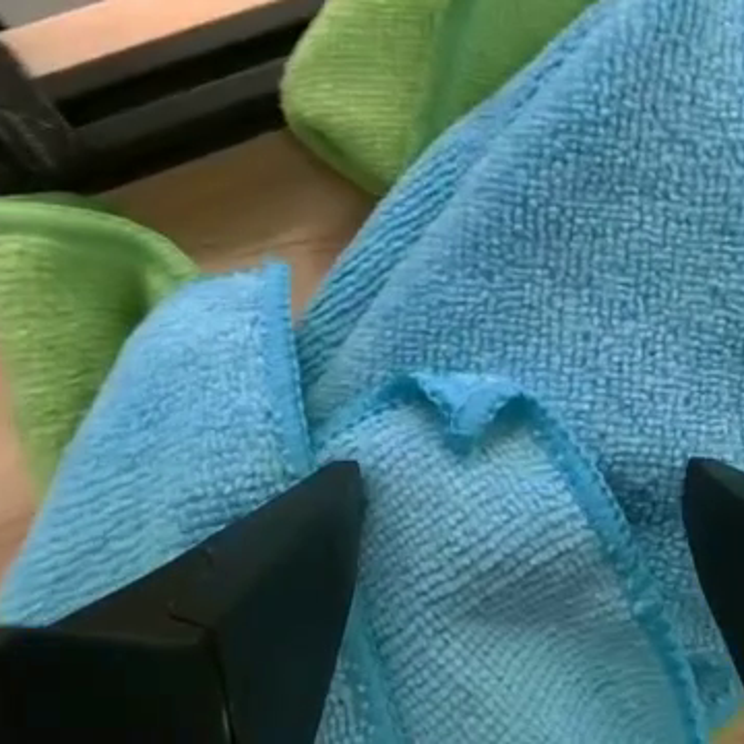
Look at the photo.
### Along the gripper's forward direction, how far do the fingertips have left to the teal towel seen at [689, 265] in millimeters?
15 millimetres

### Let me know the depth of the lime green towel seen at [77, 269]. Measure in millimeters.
116 millimetres

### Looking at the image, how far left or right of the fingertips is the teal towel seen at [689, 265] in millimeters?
26 millimetres to the right

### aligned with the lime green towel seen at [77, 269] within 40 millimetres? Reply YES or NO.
NO

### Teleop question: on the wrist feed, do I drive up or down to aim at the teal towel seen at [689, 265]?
up

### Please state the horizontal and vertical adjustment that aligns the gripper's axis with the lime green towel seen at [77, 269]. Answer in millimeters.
79 millimetres to the left, 32 millimetres up

